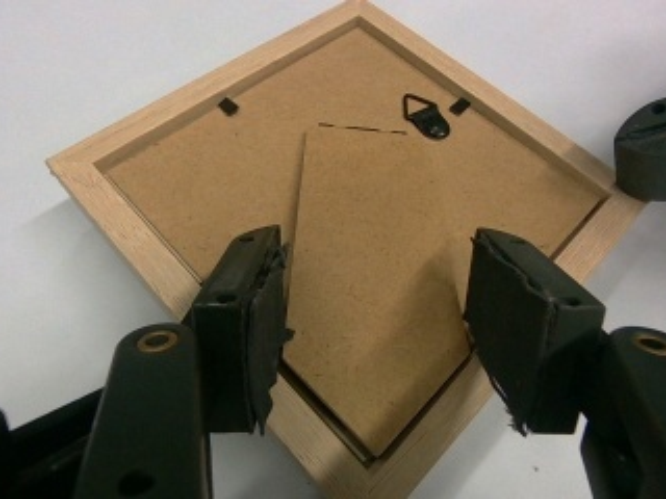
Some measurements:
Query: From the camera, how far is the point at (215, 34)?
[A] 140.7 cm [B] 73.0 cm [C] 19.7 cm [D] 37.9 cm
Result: C
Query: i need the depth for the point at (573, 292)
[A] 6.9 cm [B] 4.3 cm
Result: A
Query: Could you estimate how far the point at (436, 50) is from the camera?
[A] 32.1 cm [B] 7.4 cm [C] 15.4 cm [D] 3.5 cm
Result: C
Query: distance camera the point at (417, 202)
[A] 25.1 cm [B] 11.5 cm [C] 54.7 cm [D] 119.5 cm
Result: B
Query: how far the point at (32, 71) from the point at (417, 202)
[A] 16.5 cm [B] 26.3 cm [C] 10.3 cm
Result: A
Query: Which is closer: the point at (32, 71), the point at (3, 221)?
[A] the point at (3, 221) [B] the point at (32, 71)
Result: A
